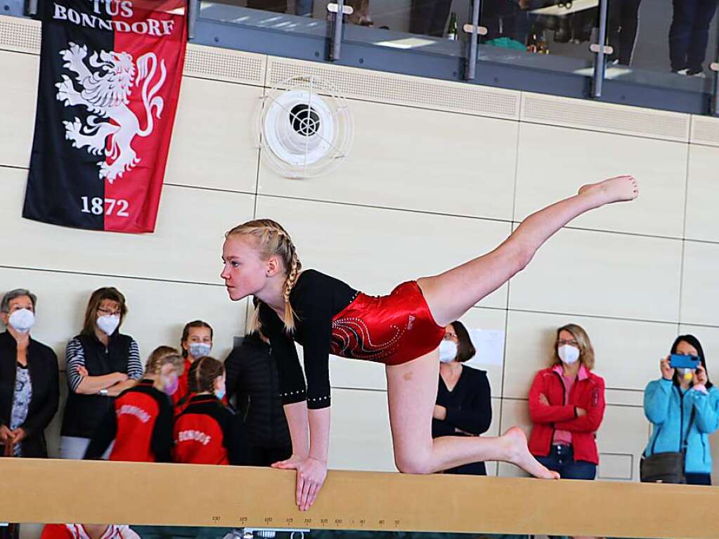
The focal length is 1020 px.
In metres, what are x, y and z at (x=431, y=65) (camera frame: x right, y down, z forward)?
(0.62, -1.75, 8.75)

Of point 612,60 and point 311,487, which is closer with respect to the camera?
point 311,487

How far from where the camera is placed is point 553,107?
29.7ft

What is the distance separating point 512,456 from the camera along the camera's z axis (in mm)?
4430

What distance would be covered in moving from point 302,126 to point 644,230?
3.30 metres

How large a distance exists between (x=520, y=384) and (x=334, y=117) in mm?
2816

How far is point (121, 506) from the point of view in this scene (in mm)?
3680

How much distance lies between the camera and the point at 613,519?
13.7 ft

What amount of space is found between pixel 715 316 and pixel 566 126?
2.27m

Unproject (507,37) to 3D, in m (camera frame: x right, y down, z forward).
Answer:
(1.27, -2.00, 8.80)

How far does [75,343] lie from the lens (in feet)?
24.6

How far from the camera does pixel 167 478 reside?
3.72 m

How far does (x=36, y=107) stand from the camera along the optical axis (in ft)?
25.2

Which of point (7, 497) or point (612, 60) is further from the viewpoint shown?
point (612, 60)

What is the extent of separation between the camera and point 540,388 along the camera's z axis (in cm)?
864

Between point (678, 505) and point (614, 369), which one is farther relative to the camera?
point (614, 369)

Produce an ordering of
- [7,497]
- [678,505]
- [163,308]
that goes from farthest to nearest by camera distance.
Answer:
[163,308] > [678,505] > [7,497]

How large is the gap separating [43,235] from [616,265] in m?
4.94

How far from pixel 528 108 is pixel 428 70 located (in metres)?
0.97

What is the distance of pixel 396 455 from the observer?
14.6 ft

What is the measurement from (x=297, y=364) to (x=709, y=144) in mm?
6439

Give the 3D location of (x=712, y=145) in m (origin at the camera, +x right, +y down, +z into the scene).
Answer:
(3.28, -1.15, 9.49)

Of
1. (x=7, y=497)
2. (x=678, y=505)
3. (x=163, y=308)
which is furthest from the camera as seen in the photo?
(x=163, y=308)
